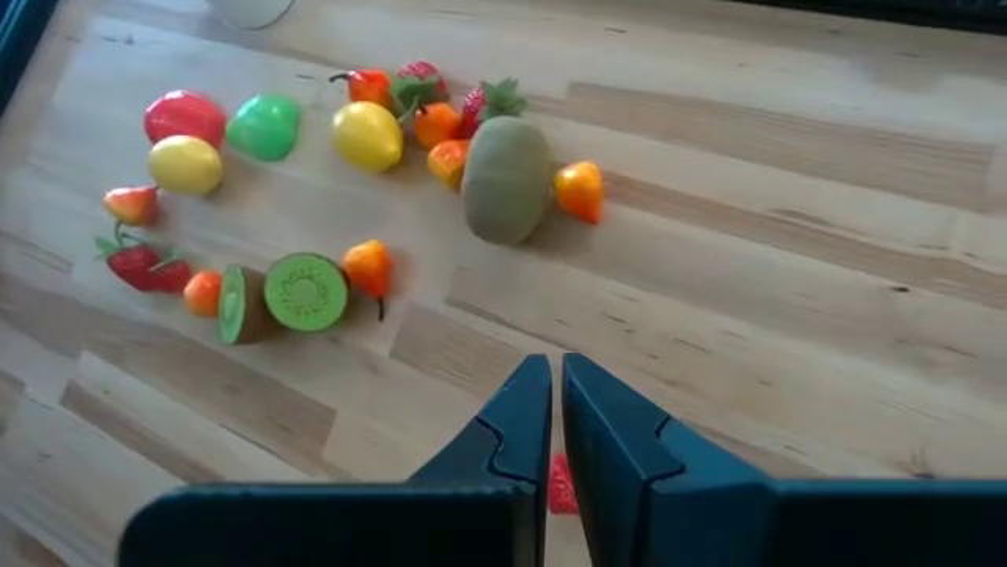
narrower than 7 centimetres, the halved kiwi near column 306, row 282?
yes
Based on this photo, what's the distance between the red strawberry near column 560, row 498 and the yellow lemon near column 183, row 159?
about 33.8 centimetres
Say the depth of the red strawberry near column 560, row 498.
about 27.0 centimetres
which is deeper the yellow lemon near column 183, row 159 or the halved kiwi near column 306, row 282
the yellow lemon
